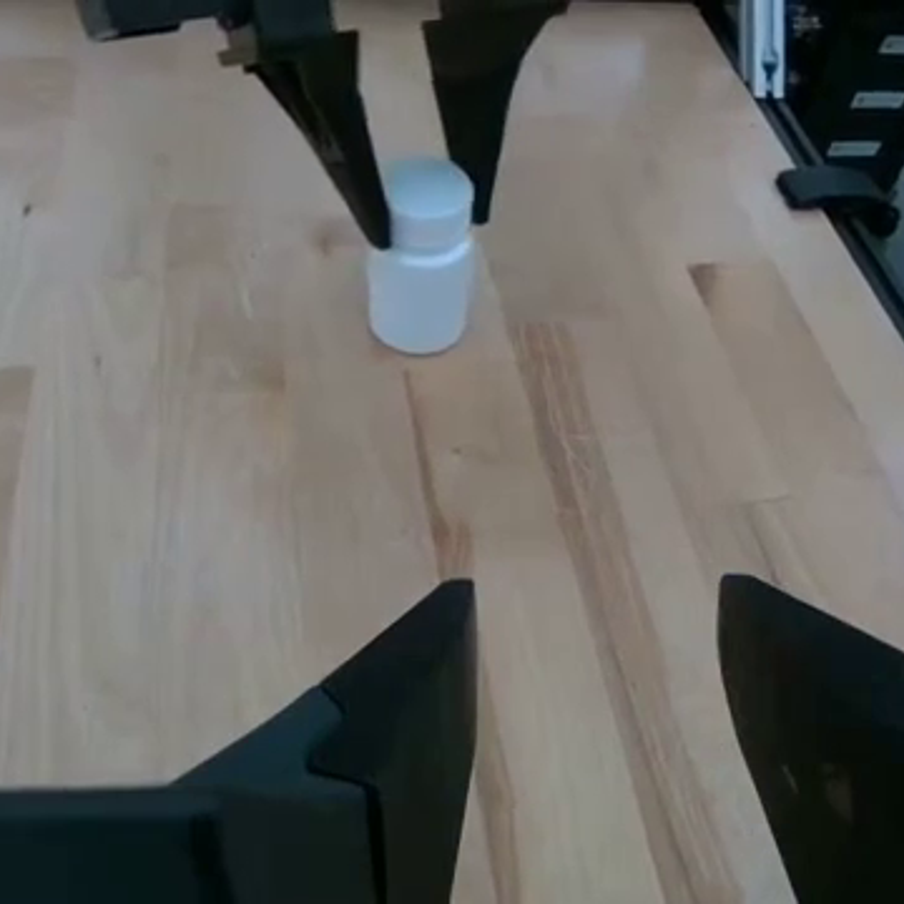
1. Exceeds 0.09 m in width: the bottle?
no
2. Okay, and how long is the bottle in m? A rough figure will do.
0.08 m
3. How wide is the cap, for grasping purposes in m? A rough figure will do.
0.03 m
